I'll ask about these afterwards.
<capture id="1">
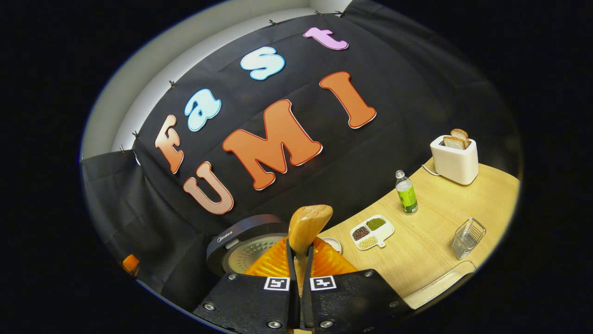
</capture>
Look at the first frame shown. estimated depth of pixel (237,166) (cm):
67
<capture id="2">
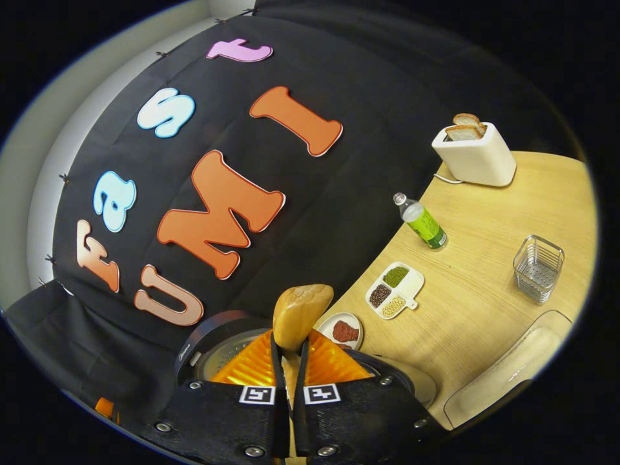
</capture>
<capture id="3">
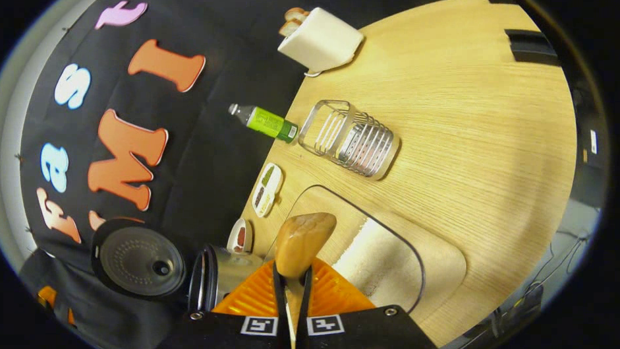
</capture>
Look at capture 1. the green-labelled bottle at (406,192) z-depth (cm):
40
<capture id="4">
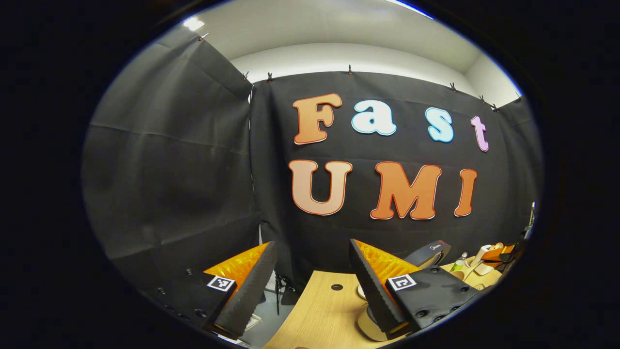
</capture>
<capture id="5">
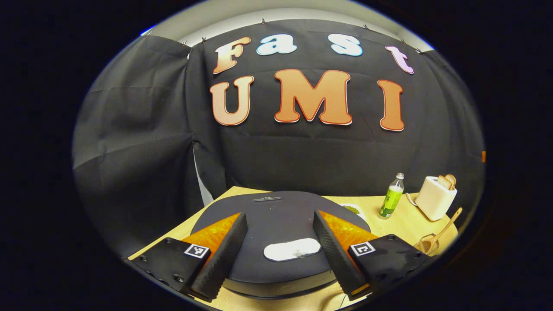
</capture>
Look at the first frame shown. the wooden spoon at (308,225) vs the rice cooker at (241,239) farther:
rice cooker
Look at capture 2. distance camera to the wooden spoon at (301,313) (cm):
11
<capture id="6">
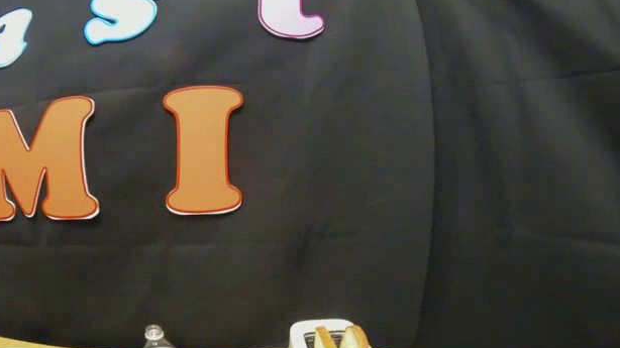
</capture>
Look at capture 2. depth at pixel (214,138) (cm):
53
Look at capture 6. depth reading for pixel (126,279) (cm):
61
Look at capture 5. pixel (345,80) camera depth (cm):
50
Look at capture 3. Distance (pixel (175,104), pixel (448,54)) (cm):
79
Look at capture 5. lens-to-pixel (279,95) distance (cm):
62
